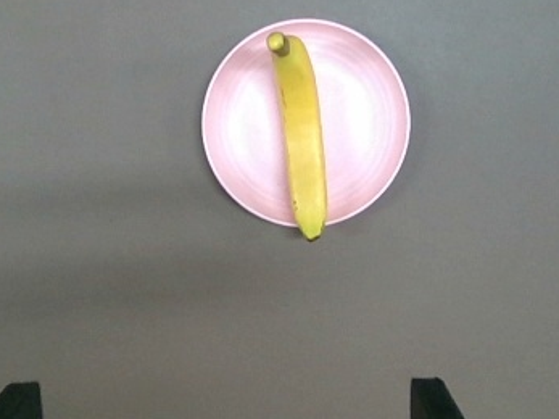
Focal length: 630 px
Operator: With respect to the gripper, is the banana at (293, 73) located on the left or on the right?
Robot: right
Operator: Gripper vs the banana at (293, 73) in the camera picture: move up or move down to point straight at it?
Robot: up
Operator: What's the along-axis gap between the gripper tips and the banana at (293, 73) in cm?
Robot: 39.6 centimeters
